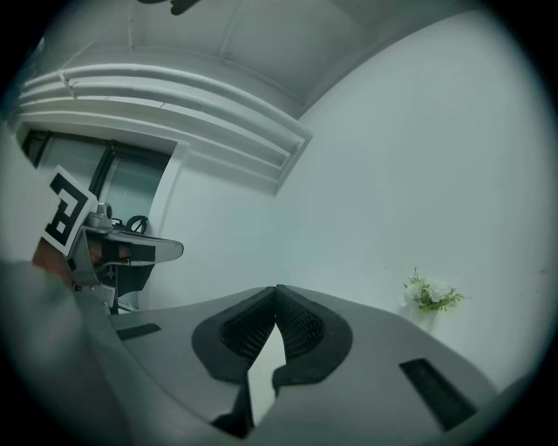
Please tell me the depth of point (x=322, y=199) as seen from the camera.
Around 76.7 centimeters

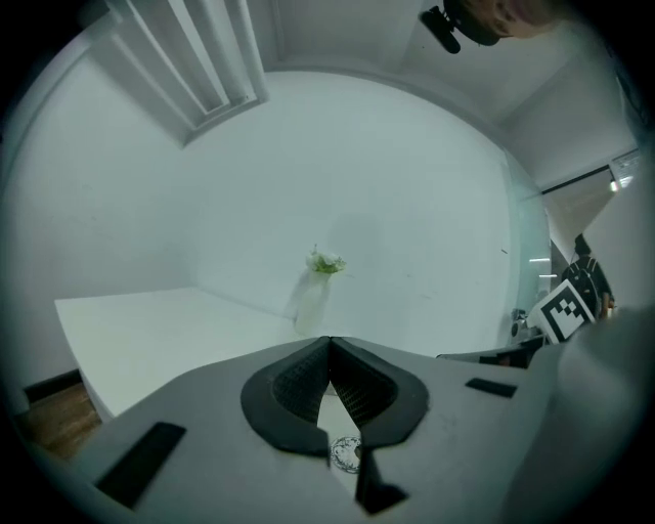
Please tell me the depth of point (x=350, y=267) as seen from the camera.
Around 66.3 centimeters

